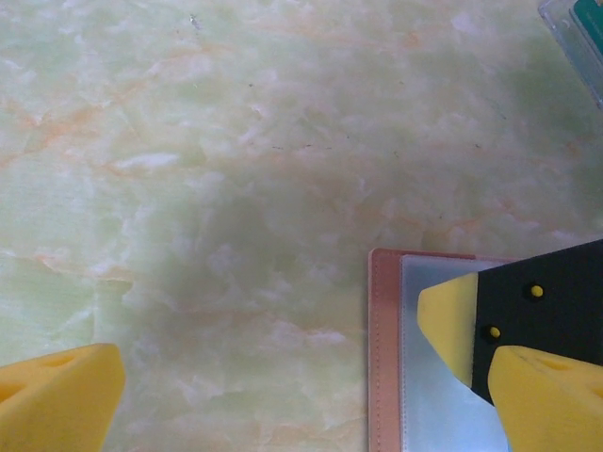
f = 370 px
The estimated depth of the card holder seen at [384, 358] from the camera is 17.8 cm.
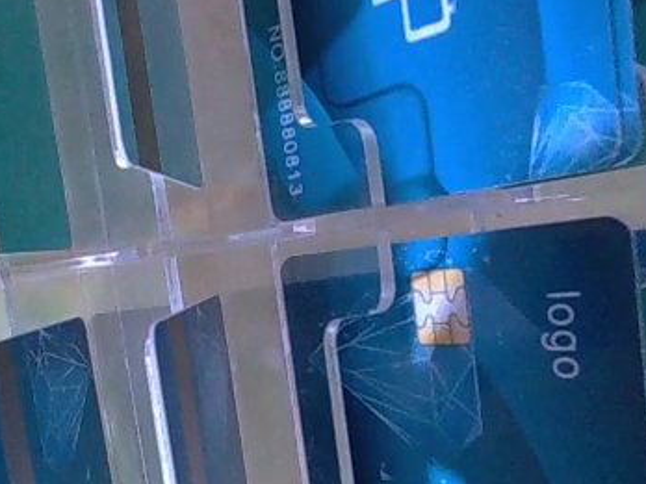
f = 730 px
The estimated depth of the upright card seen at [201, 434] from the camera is 10.6 cm.
